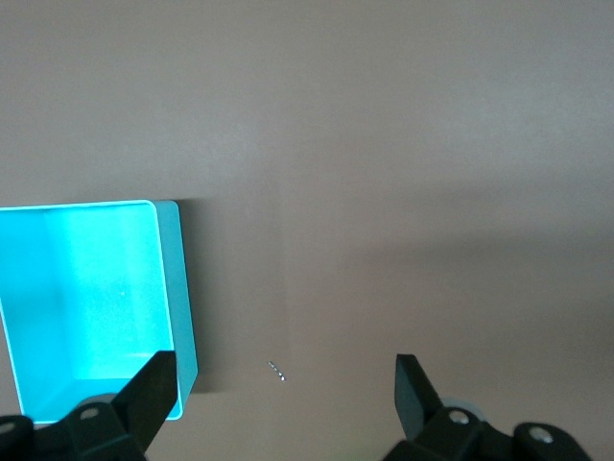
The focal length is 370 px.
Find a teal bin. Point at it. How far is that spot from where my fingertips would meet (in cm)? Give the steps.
Where the fingertips would meet: pixel (286, 375), depth ≈ 16.4 cm
Teal bin: pixel (94, 300), depth ≈ 62.2 cm
Ahead = object depth − fingertip depth = 62.2 − 16.4 = 45.8 cm
Right of the fingertips ≈ -35.3 cm
Down from the fingertips ≈ 4.8 cm
Distance = √(ahead² + right² + down²) = √(45.8² + (-35.3)² + 4.8²) = 58.0 cm
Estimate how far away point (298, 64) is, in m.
0.544
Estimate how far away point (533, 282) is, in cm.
59.3
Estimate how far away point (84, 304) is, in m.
0.623
